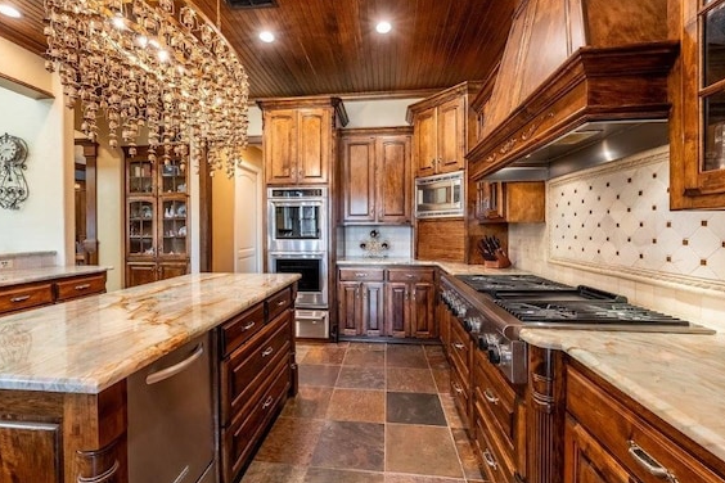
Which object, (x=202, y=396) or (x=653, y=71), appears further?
(x=202, y=396)

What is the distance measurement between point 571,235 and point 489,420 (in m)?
1.36

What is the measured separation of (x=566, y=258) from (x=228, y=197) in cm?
476

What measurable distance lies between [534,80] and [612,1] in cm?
39

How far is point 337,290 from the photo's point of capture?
162 inches

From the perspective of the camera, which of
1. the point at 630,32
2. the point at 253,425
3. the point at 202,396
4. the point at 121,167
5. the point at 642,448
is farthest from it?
the point at 121,167

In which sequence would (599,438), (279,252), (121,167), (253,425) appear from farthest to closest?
(121,167), (279,252), (253,425), (599,438)

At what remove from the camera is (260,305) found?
210cm

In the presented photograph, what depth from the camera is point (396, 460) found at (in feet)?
6.71

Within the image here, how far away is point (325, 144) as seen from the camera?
402cm

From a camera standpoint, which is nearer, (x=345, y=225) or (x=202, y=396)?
(x=202, y=396)

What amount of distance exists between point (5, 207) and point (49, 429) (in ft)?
12.7

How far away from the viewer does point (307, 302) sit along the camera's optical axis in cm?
407

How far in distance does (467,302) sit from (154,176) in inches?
194

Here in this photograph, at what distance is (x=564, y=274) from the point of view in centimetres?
251

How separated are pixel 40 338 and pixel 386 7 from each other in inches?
118

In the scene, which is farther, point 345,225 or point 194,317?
point 345,225

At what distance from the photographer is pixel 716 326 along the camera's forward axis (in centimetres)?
138

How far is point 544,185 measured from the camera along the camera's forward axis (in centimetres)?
283

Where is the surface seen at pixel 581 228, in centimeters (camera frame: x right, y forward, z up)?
(138, 231, 9)

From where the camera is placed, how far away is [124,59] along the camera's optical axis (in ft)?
6.57

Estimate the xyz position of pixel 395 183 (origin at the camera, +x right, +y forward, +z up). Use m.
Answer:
(0.39, 4.38, 0.72)

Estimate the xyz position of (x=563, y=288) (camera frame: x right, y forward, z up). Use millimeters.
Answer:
(1243, 2262, -288)
